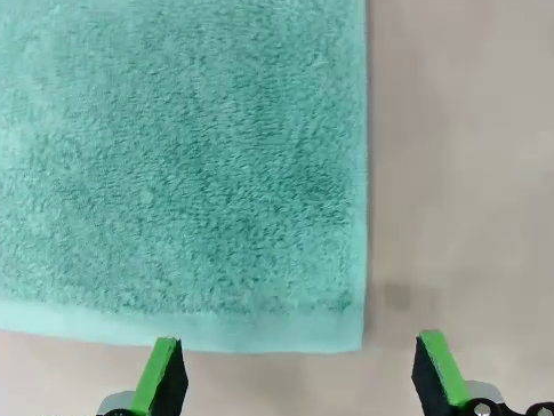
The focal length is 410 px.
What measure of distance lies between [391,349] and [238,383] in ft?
0.227

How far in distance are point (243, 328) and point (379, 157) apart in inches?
3.40

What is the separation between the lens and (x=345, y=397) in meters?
0.169

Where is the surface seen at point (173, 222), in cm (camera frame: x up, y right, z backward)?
(-0.5, -3.9, -15.4)

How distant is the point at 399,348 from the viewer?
0.159m

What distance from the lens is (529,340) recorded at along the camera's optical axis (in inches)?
5.95

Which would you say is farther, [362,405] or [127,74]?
[362,405]

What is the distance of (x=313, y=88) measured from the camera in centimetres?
13.4

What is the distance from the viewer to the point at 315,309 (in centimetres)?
15.7

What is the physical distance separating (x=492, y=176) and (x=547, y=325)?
2.96 inches

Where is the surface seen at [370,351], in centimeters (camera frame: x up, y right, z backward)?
(-5.9, 3.8, -16.1)

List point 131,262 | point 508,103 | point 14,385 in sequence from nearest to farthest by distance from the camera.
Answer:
point 508,103 < point 131,262 < point 14,385

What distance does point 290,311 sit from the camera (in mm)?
159

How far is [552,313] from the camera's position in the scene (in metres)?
0.146

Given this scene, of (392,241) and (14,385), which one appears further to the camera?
(14,385)

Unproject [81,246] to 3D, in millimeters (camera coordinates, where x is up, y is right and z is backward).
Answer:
(-15, -83, -163)

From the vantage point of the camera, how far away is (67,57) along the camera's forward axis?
0.461ft

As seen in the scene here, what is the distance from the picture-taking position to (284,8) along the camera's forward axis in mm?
128

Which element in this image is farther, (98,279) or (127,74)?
(98,279)

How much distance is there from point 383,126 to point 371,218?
0.033m

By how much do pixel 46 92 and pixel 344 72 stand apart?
0.380 ft

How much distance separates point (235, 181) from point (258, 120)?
23mm

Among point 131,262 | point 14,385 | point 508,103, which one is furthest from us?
point 14,385
